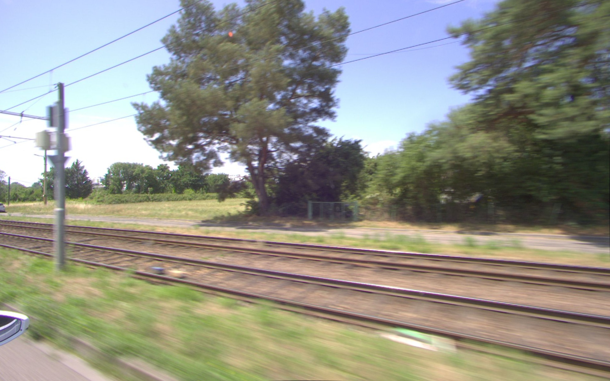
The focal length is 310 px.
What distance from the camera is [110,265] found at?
902cm

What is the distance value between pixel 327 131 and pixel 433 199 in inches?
339

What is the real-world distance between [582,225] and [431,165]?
23.0ft

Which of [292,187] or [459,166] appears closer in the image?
[459,166]

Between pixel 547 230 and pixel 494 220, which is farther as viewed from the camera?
pixel 494 220

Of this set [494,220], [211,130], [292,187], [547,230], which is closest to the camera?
[547,230]

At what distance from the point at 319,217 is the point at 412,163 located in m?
9.45

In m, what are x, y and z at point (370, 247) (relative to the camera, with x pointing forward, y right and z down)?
(10.61, 2.21, 1.66)

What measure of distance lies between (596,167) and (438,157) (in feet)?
21.0

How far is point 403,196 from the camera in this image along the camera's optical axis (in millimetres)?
19153

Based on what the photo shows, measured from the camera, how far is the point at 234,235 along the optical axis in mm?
13937

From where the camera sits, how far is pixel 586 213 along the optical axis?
14.1 meters

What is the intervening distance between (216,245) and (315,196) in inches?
516

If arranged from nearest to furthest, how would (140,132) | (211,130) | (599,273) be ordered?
(599,273) → (140,132) → (211,130)

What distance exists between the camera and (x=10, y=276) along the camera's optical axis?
17.6ft

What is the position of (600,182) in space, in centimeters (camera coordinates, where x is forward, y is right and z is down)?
(1340, 1266, -58)

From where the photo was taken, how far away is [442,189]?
16900 mm

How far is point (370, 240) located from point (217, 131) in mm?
14217

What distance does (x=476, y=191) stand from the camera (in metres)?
16.6

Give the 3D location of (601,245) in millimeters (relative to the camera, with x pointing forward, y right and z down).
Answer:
(11158, 10583, 1708)

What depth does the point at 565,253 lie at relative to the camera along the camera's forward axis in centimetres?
843

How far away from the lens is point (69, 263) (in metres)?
7.35

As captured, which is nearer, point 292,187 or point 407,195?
point 407,195
